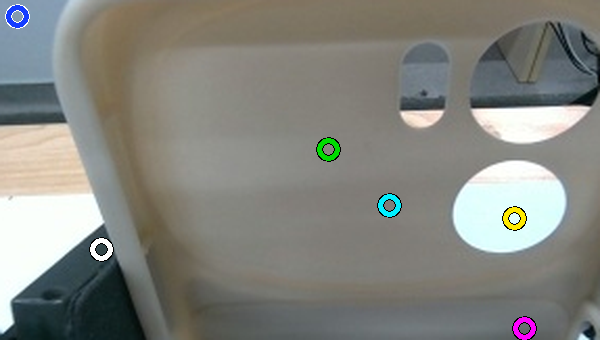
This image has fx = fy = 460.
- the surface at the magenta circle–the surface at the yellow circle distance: 17 cm.
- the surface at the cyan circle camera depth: 7 cm.
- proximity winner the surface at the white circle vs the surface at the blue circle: The surface at the white circle.
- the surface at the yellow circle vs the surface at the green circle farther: The surface at the yellow circle.
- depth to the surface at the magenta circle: 8 cm.
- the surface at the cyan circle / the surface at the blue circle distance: 151 cm.
